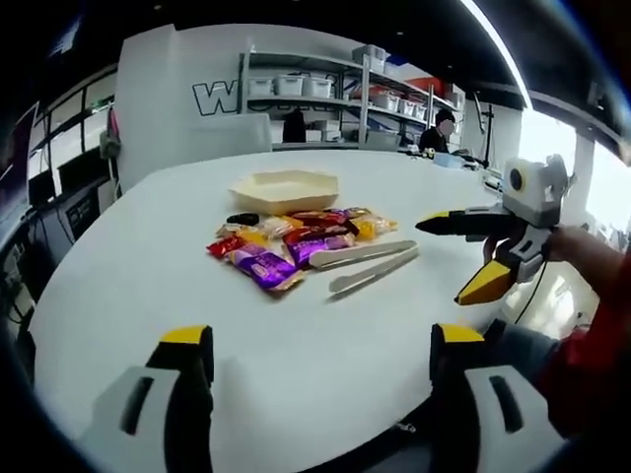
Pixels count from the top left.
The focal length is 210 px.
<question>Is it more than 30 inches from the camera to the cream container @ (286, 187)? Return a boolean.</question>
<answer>false</answer>
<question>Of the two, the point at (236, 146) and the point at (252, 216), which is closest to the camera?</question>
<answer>point at (252, 216)</answer>
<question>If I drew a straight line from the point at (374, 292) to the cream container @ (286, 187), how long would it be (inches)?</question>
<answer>13.0</answer>
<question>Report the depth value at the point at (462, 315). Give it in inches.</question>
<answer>6.2</answer>
